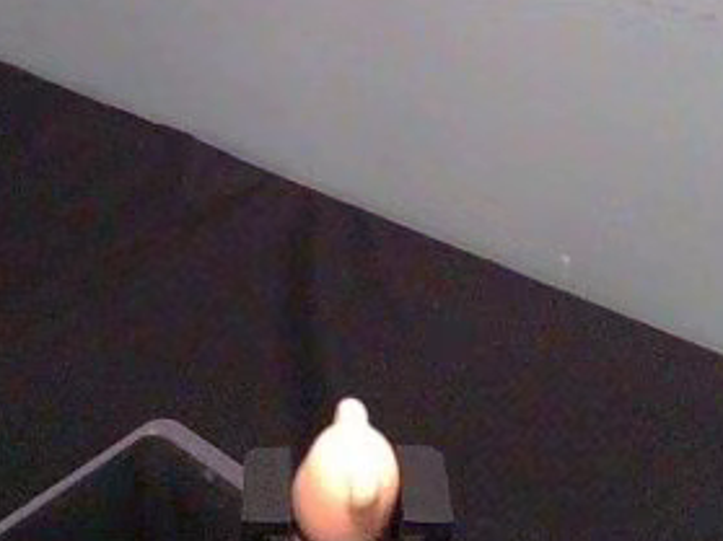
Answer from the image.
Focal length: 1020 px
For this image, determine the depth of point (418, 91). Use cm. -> 49.1 centimetres.
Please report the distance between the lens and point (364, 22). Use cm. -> 49.3 centimetres.
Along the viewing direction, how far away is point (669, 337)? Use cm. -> 45.0 centimetres.
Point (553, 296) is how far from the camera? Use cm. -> 47.3 centimetres.
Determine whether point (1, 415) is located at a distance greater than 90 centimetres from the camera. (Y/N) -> N.
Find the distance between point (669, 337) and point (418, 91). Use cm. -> 16.0 centimetres.
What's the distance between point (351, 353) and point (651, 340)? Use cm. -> 12.8 centimetres.
